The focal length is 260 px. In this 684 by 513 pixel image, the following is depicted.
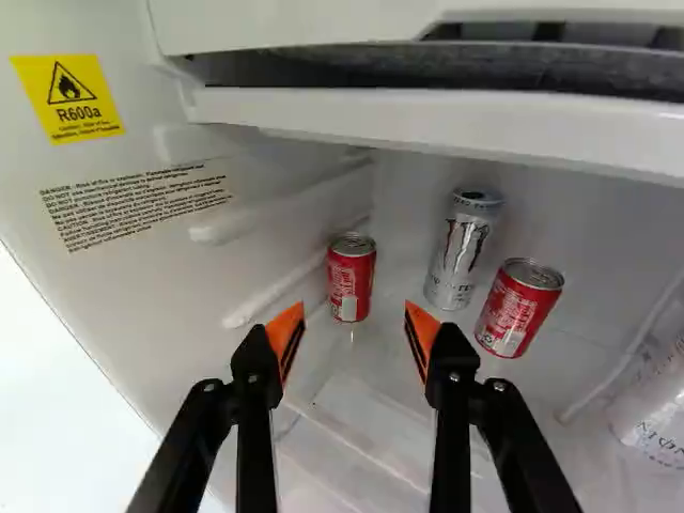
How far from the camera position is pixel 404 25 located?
0.072 m

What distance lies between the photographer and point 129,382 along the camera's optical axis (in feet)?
0.536

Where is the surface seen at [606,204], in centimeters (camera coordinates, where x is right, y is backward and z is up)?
(26.9, -26.7, 6.6)

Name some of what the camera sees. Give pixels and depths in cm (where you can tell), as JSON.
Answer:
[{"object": "white ledge", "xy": [428, 138], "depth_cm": 9.2}, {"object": "tall silver can", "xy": [462, 251], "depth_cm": 29.5}, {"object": "clear container", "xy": [657, 422]}, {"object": "small red can", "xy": [352, 278], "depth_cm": 28.5}]

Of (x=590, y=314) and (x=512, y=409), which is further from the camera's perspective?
(x=590, y=314)

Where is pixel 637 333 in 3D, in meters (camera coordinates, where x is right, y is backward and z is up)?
(0.346, -0.302, -0.081)

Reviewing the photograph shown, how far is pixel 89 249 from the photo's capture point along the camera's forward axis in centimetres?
12.5

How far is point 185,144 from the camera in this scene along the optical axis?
0.148 meters

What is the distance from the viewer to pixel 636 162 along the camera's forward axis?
0.070 m

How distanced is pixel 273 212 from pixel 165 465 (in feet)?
0.591

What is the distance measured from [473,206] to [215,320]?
271 millimetres

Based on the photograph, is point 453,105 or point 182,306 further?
point 182,306

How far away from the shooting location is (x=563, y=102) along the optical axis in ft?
0.230

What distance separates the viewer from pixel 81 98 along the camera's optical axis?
106 mm

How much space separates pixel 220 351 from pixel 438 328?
0.181m

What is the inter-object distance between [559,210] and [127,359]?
1.370ft

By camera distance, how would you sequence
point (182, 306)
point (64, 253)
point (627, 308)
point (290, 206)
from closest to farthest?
point (64, 253) → point (182, 306) → point (290, 206) → point (627, 308)

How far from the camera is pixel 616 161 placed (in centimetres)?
7.2
